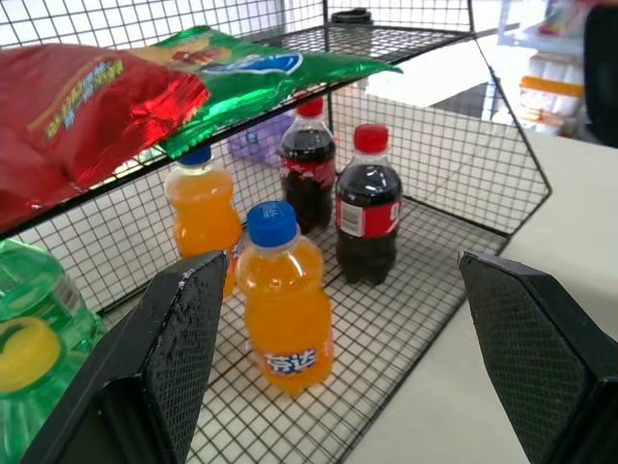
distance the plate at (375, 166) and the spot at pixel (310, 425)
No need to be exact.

I'd need a view that shows the plate, and this one doesn't.

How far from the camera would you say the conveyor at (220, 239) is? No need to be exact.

I don't see any conveyor in this image.

Can you tell me which is farther away, the spot at pixel (186, 272) or the spot at pixel (183, 133)?

the spot at pixel (183, 133)

How far back from the lens is the orange bottles at (285, 309)? No need to be exact.

9 inches

